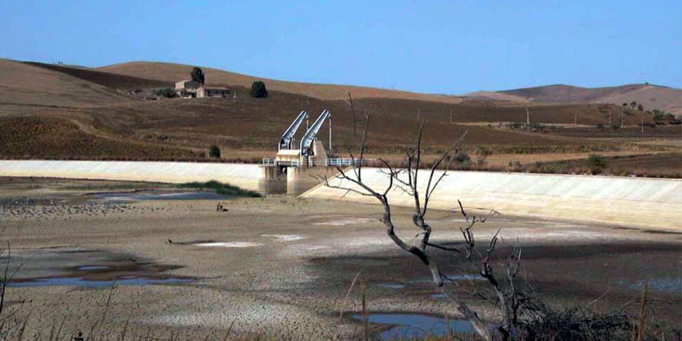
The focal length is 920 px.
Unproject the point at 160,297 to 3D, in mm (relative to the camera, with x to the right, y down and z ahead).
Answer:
(-3687, 2588, 18906)

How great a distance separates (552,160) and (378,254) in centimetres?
4777

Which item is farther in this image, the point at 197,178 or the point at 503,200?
the point at 197,178

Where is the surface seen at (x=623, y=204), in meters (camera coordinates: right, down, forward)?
(11.65, 1.42, 38.16)

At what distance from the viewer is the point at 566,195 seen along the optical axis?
4166cm

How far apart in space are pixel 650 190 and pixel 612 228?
5755mm

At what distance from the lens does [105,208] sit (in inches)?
1655

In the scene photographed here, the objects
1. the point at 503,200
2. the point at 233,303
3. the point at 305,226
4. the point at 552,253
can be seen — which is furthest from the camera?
the point at 503,200

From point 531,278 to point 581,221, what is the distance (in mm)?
17289

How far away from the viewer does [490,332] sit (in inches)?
292

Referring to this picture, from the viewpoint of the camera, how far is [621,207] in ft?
125

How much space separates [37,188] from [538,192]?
103 ft

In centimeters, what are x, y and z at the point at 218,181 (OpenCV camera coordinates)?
(-857, 79, 6462)

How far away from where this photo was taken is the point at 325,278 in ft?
70.7

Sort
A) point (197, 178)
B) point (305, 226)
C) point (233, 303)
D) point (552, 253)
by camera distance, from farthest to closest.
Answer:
point (197, 178)
point (305, 226)
point (552, 253)
point (233, 303)

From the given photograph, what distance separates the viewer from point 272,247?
28.1 m

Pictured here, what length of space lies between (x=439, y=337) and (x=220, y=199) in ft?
135

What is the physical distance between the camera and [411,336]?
45.5 feet

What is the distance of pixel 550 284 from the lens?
20703 millimetres

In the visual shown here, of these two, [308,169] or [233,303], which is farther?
[308,169]

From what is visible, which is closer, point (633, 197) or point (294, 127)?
point (633, 197)

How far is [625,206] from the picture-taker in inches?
1492

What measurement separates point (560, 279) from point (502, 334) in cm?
1451
